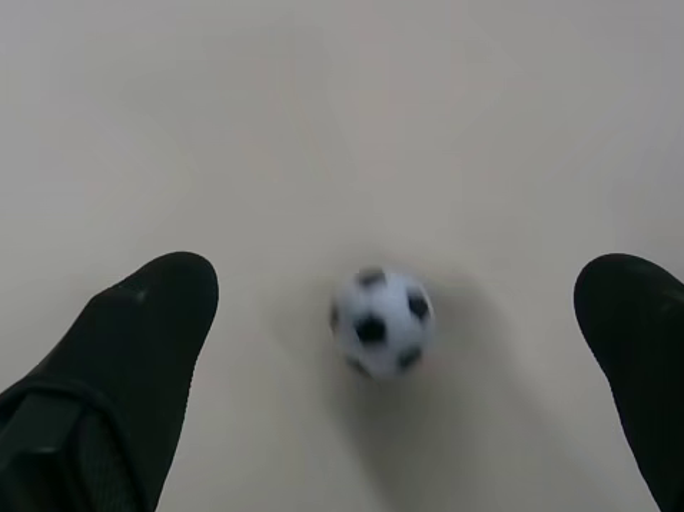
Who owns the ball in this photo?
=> The photo can't tell me that.
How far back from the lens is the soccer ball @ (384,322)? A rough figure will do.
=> Approximately 12 centimetres.
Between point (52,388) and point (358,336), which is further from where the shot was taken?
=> Point (358,336).
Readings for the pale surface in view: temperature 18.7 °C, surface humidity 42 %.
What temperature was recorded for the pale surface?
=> 18.7 °C
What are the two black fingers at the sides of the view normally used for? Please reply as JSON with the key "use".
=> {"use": "gripping and picking up objects"}
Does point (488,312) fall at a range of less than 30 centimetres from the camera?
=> Yep.
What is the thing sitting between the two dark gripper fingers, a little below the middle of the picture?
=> It is a small black and white soccer ball.
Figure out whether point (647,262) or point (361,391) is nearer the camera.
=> Point (647,262).
